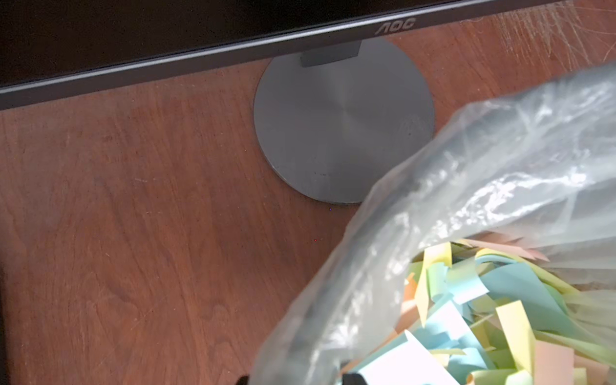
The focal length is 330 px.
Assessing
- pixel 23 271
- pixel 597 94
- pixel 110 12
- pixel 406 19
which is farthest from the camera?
pixel 23 271

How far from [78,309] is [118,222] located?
82mm

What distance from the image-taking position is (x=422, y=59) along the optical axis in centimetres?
37.6

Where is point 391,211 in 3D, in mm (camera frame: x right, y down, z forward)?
(23, 5, 92)

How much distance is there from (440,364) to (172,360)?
0.779 ft

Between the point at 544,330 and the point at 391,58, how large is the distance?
276 mm

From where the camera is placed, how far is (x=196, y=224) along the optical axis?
0.328 metres

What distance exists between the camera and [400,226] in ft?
0.302

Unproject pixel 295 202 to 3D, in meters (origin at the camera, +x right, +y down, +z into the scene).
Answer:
(-0.013, 0.009, 0.336)

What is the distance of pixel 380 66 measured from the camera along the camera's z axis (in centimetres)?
36.0

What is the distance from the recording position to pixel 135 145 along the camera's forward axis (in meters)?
0.344

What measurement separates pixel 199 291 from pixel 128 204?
0.111 metres

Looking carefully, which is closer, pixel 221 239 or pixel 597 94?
pixel 597 94

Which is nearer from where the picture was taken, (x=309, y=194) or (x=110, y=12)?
(x=110, y=12)

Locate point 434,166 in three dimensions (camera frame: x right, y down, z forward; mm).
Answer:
(37, -7, 97)

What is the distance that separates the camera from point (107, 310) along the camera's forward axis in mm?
308

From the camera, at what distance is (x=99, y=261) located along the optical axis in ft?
1.042

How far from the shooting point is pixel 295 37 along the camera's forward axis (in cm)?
16.8

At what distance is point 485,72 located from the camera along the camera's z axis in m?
0.376

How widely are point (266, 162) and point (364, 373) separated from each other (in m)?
0.217

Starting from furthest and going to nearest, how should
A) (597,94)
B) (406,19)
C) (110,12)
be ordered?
(406,19) > (110,12) > (597,94)

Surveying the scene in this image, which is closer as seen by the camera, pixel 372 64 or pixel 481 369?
pixel 481 369

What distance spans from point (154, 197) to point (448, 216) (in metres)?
0.303
